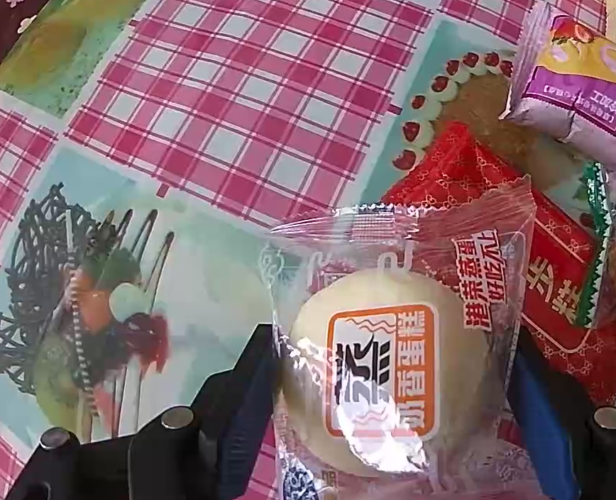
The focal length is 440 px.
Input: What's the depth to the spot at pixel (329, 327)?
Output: Estimated at 3.9 inches.
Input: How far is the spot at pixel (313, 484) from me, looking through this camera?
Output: That's 3.7 inches.
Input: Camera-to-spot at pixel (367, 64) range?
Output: 6.4 inches from the camera.
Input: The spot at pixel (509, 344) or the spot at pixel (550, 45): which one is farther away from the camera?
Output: It would be the spot at pixel (550, 45).
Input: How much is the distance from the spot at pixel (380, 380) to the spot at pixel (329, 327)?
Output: ~0.7 inches
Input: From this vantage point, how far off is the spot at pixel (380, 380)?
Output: 3.6 inches from the camera.
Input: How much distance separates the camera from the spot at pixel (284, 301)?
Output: Maybe 4.3 inches.
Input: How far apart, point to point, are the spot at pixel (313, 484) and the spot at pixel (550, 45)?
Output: About 6.5 inches.
